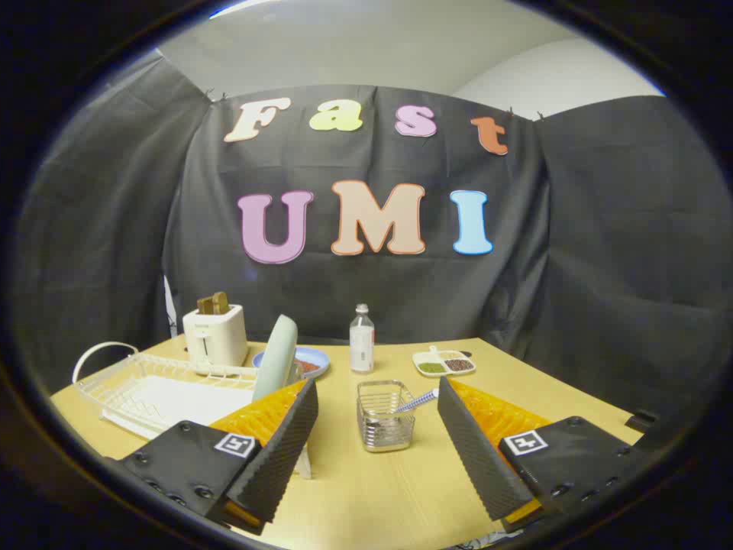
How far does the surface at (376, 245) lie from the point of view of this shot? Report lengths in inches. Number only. 36.0
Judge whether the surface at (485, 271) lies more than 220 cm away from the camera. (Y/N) N
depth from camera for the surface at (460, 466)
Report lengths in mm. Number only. 225
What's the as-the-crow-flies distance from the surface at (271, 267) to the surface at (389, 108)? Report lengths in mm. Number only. 934
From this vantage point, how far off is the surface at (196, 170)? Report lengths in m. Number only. 0.755
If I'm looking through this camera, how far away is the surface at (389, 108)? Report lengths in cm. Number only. 87.6
